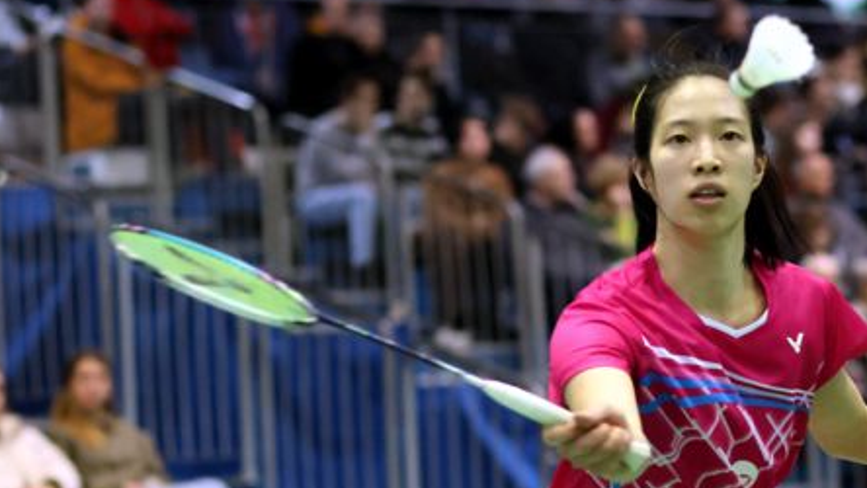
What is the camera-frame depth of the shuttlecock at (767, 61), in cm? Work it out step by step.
Edges: (728, 81), (815, 51)
Real size across the line of sight ≈ 15.3 cm
Size in the image = √((815 − 728)² + (81 − 51)²) = 92 px
Focal length ≈ 3010 px
Depth = focal length × real size ÷ size in the image = 3010 × 15.3 ÷ 92 = 500.6 cm
